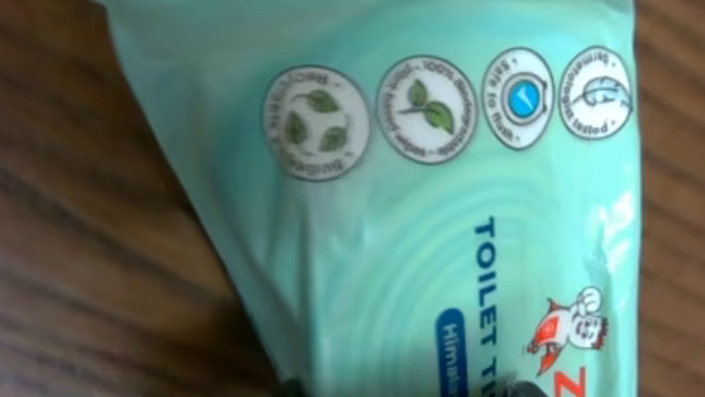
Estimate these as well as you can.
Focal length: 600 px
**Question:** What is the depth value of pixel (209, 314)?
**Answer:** It's roughly 103 millimetres from the lens.

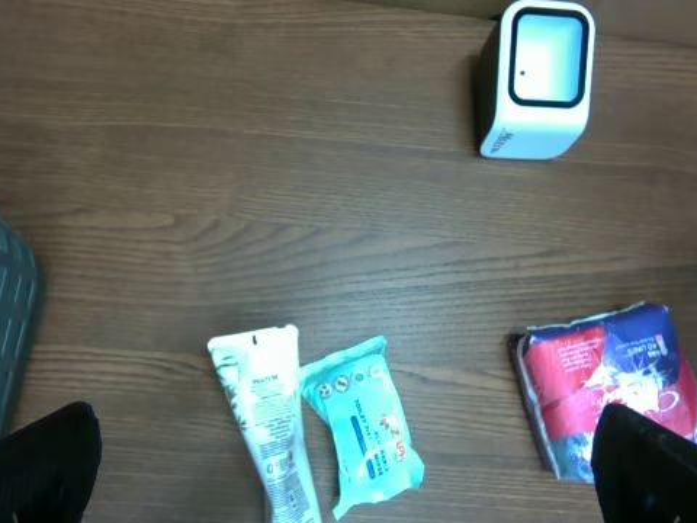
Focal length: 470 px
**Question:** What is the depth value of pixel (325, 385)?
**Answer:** It's roughly 390 millimetres from the lens.

